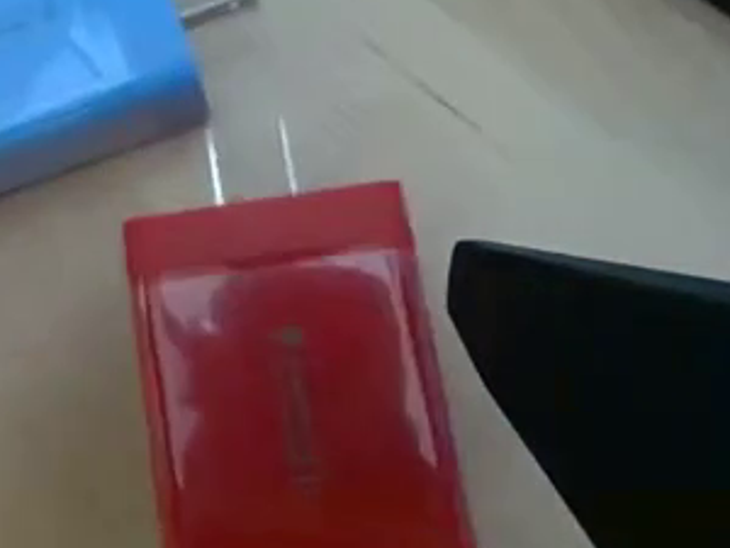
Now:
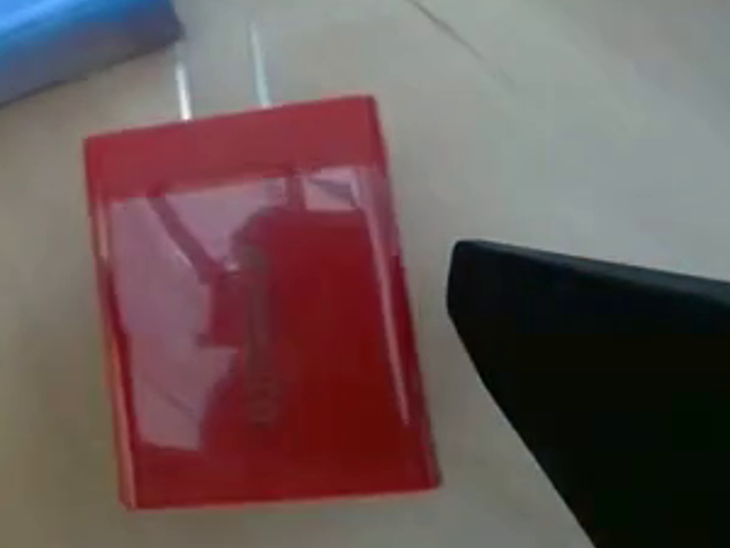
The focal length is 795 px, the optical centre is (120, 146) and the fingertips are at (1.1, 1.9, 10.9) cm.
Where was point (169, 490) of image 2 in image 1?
out of view
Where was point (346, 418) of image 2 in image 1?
[385, 491]
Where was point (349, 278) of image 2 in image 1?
[381, 353]
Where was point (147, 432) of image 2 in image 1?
[189, 505]
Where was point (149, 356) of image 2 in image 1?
[190, 430]
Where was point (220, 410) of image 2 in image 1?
[260, 483]
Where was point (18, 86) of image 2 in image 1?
[50, 168]
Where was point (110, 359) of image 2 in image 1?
[153, 433]
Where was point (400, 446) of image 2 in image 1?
[436, 519]
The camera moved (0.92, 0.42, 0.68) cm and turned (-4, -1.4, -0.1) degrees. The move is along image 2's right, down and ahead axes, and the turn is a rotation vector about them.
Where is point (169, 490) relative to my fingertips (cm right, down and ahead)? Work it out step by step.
In image 1: out of view, so can't triangulate
Depth by eye: about 11.1 cm
Right of the camera = (x - centre x) * depth / focal length = (169 - 120) * 11.1 / 795 = 0.7 cm
Down from the camera = (y - centre y) * depth / focal length = (490 - 146) * 11.1 / 795 = 4.8 cm
From the fingertips = (right, down, depth) - fingertips = (0.7, 4.8, 11.1) - (1.1, 1.9, 10.9) = (-0.4, 2.9, 0.2) cm
Between the fingers? no
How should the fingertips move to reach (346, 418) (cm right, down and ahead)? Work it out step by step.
In image 1: (385, 491)
Lens distortion: small
Without the rotation = (385, 491) rotated by (4, 1.4, 0.1) degrees = (399, 430)
Parallax in x = 399 - 346 = 53 px
Pixels from centre = 399 - 120 = 279 px
Depth = (focal length * move right - pixels from centre * move ahead) / parallax = (795 * 0.92 - 279 * 0.68) / 53 = (731.4 - 189.72) / 53 = 541.68 / 53 = 10.2 cm
Right of the camera = (x - centre x) * depth / focal length = (346 - 120) * 10.2 / 795 = 2.9 cm
Down from the camera = (y - centre y) * depth / focal length = (418 - 146) * 10.2 / 795 = 3.5 cm
From the fingertips = (right, down, depth) - fingertips = (2.9, 3.5, 10.2) - (1.1, 1.9, 10.9) = (1.8, 1.6, -0.7) cm
Between the fingers? maybe
